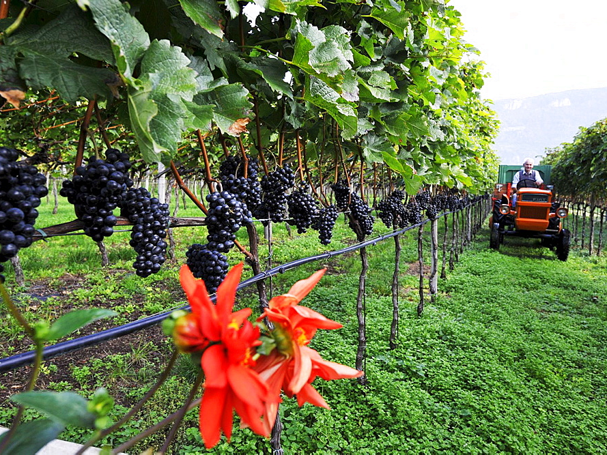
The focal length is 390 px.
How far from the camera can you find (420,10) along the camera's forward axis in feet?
6.96

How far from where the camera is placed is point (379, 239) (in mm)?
3266

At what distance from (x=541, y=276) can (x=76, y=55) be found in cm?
896

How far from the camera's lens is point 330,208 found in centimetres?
261

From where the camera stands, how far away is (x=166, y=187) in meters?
11.6

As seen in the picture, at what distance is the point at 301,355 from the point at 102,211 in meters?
0.76

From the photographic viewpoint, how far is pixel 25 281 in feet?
22.1

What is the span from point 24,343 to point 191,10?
4.98 metres

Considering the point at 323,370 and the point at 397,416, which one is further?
the point at 397,416

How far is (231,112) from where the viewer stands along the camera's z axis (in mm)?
1154

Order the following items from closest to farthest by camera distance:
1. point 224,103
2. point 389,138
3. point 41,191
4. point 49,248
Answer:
1. point 41,191
2. point 224,103
3. point 389,138
4. point 49,248

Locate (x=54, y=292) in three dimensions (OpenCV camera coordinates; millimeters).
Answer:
(-3864, 1022, 6186)

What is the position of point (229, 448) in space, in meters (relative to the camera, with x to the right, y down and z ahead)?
(-0.54, 1.61, 2.84)

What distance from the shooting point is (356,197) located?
9.82 ft

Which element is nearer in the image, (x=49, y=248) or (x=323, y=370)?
(x=323, y=370)

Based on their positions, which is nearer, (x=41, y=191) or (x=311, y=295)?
(x=41, y=191)

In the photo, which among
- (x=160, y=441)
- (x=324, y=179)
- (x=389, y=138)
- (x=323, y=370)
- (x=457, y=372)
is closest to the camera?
(x=323, y=370)

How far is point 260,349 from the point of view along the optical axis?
41 cm

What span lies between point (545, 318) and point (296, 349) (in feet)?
21.4

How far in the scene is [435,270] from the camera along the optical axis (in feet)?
20.9

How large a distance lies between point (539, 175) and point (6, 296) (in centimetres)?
1373

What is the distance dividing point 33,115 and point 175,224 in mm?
2534

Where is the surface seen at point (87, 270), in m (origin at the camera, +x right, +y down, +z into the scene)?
(-4.08, 0.81, 7.49)
